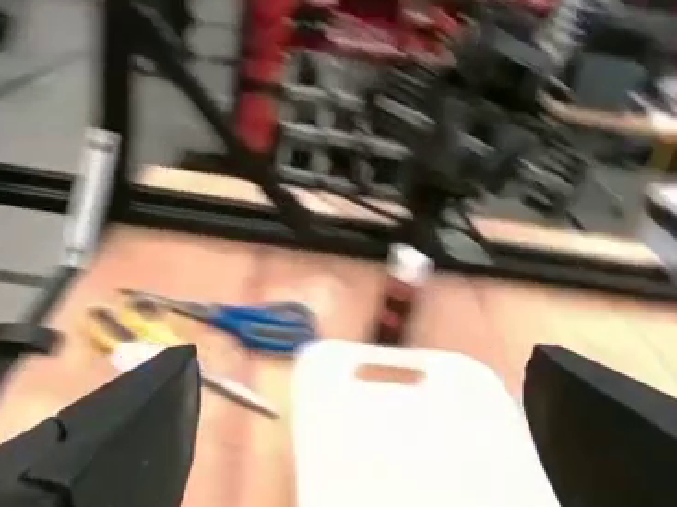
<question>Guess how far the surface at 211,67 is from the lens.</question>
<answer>Approximately 2575mm.</answer>
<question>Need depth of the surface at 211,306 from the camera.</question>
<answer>Approximately 544mm.</answer>
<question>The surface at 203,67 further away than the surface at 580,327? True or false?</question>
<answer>True.</answer>
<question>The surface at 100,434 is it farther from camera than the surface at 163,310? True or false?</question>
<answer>False.</answer>
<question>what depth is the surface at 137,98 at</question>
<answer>Approximately 616mm.</answer>
